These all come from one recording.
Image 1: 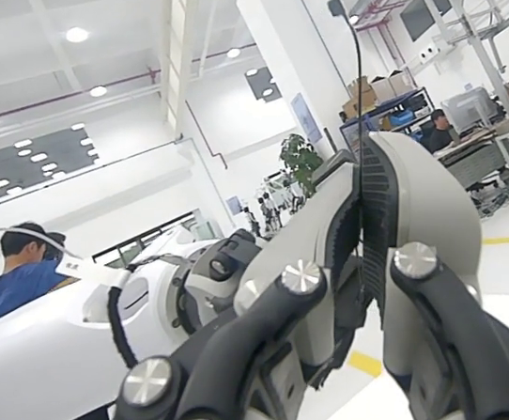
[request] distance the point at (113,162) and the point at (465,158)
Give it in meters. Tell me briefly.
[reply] 5.24 metres
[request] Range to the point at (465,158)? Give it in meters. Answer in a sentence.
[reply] I'd estimate 3.85 metres.
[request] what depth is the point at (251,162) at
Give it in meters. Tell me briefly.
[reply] Roughly 6.73 metres from the viewpoint.
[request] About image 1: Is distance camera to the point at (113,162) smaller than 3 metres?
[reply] nope
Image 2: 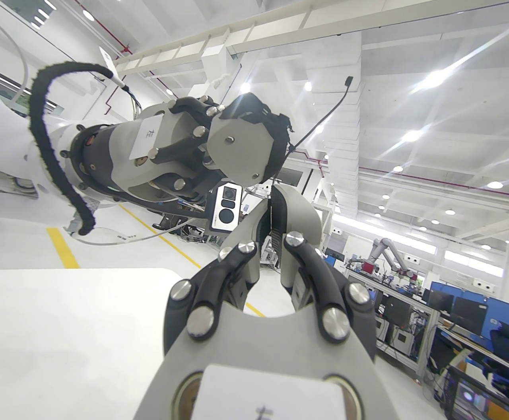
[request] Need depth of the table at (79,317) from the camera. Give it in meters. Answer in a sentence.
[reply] The depth is 0.37 metres.
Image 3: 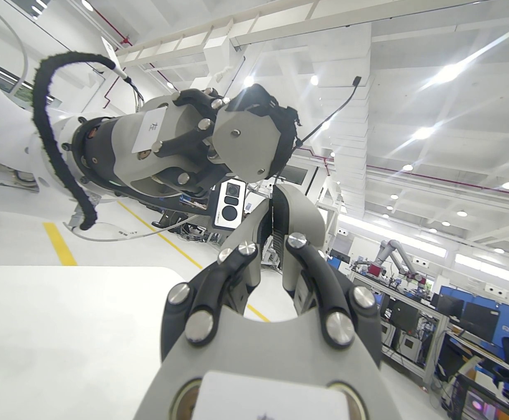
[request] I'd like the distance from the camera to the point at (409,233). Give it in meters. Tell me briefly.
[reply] 5.44 metres.
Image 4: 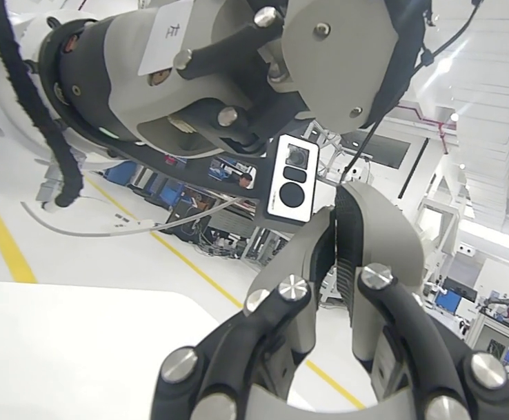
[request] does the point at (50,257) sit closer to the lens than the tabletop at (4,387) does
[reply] nope
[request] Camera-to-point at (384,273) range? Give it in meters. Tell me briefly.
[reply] Maybe 0.08 metres.
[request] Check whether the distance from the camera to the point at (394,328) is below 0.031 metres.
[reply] nope
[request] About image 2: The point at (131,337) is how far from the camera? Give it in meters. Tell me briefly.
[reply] Looks like 0.38 metres.
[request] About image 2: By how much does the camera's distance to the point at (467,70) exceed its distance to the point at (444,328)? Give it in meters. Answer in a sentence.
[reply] I'd say 0.68 metres.
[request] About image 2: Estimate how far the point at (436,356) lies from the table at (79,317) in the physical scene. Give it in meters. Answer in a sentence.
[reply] I'd say 3.63 metres.
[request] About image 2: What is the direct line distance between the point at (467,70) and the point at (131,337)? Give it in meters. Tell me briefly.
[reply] Looks like 5.08 metres.
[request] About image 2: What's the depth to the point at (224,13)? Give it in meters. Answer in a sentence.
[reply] That's 4.01 metres.
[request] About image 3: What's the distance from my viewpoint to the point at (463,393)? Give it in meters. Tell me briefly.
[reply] 1.82 metres, roughly.
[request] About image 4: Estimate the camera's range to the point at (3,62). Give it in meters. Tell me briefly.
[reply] 0.12 metres from the camera.
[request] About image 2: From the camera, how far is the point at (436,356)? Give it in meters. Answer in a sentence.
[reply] The point at (436,356) sits about 2.26 metres away.
